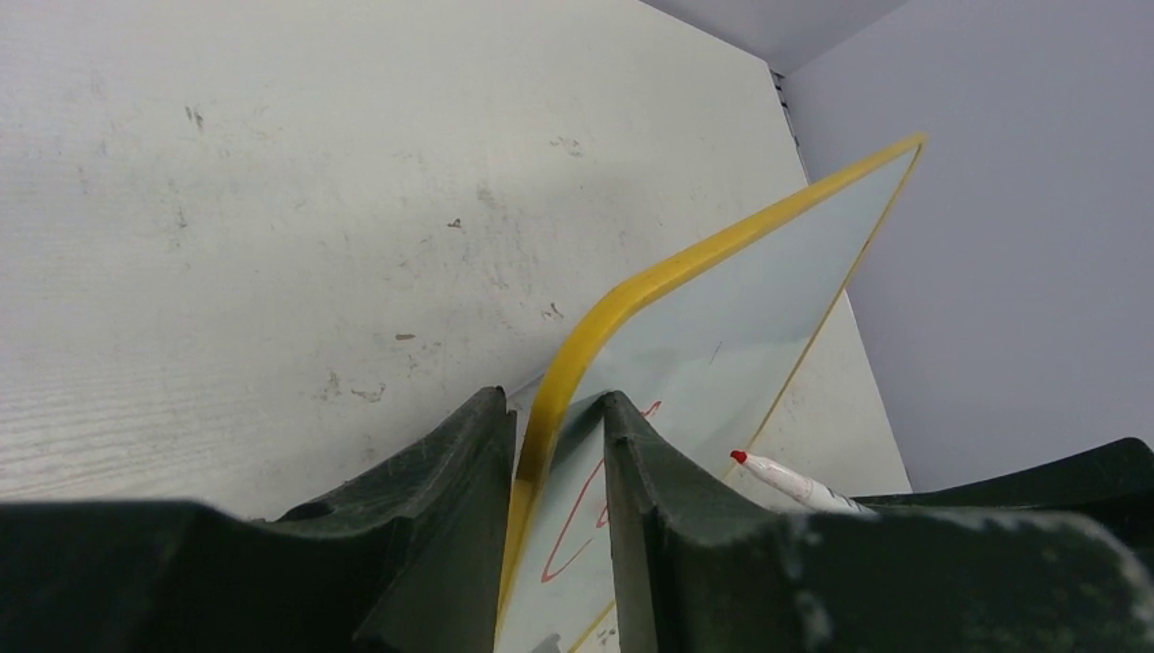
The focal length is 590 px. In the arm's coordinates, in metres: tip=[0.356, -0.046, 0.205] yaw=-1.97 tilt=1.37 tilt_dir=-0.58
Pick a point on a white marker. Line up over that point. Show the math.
White marker: at (795, 483)
Spot straight below the gripper: (553, 400)
Error right in the image ≈ 0.104 m
Error up in the image ≈ -0.009 m
Image right, in the arm's axes = (cos(yaw), sin(yaw)) = (cos(-1.97), sin(-1.97)) = (-0.389, -0.921)
Image up, in the arm's axes = (-sin(yaw), cos(yaw)) = (0.921, -0.389)
Move = error right * image right + error up * image up = 0.104 * (-0.389, -0.921) + (-0.009) * (0.921, -0.389) = (-0.049, -0.092) m
Target = tip + move = (0.356, -0.046) + (-0.049, -0.092) = (0.307, -0.138) m
Length of the move = sqrt((-0.049)^2 + (-0.092)^2) = 0.104 m
Lined up already (within 0.02 m)? 0.104 >= 0.02, so no
